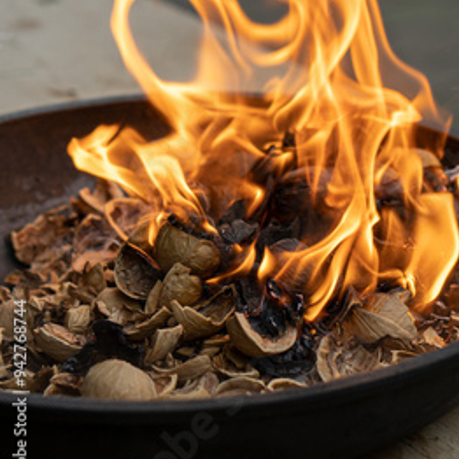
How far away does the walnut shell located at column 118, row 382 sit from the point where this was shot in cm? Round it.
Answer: Around 84 centimeters
